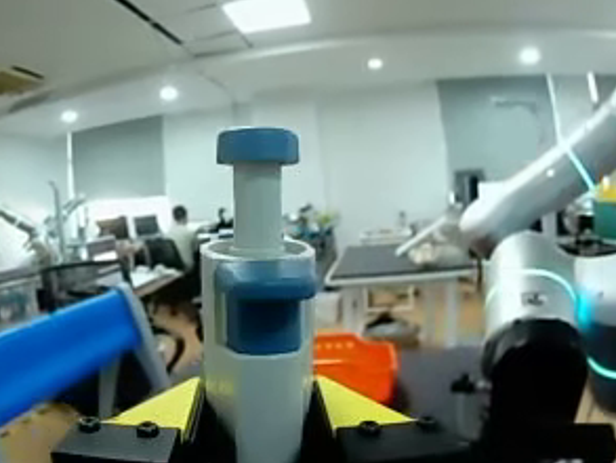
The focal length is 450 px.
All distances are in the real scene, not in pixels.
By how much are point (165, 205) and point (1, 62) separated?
3.08 metres

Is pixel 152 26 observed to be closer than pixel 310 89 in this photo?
Yes

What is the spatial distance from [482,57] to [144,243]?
4.46 meters

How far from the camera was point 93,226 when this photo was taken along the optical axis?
3432 millimetres

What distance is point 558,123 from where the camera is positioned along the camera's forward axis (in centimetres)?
531.8

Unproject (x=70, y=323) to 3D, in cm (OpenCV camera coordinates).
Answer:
(-22.6, 9.1, 38.1)

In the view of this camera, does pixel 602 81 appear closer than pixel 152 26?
No

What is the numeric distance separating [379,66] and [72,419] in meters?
4.49

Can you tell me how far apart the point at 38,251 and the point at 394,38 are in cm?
351.3

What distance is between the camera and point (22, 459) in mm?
1637

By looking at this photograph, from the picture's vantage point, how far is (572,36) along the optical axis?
3731 millimetres

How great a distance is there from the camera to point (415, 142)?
217.02 inches

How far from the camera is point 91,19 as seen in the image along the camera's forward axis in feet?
9.09

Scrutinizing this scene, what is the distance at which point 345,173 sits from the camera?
18.249 ft

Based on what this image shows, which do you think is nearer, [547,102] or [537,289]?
[537,289]

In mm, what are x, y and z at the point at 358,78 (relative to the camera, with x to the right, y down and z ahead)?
(644, -1844, 5212)

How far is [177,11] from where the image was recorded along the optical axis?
2.97 meters
